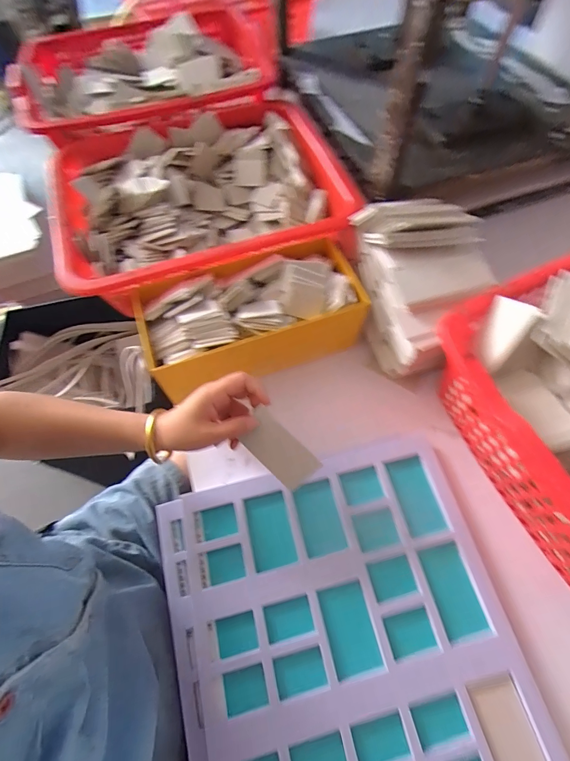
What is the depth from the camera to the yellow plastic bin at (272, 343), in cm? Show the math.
Opposite edges: (142, 351), (361, 282)
Real size across the line of sight ≈ 35.0 cm
Size in the image = √((361 - 142)² + (351 - 282)²) = 230 px
Focal length ≈ 350 px
Distance from the camera = focal length × real size / size in the image = 350 × 35.0 / 230 = 53.3 cm
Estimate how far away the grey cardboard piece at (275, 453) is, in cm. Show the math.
Opposite edges: (253, 408), (316, 472)
Real size across the line of sight ≈ 10.3 cm
Size in the image = √((316 - 253)² + (472 - 408)²) = 90 px
Distance from the camera = focal length × real size / size in the image = 350 × 10.3 / 90 = 40.1 cm
